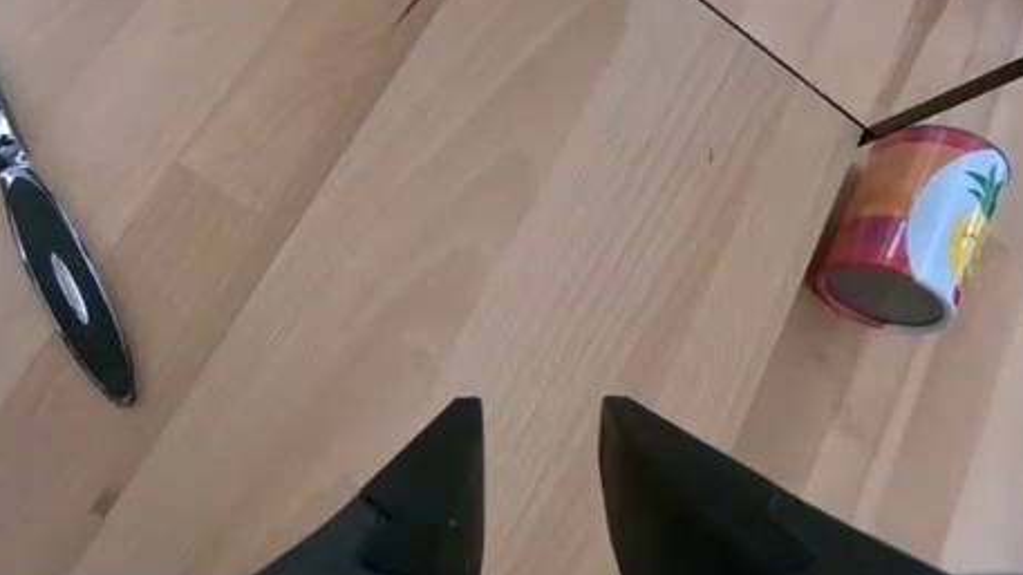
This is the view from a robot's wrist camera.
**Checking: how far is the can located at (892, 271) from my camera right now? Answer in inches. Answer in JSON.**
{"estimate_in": 13.0}

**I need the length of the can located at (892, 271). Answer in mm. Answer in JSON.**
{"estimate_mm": 101}

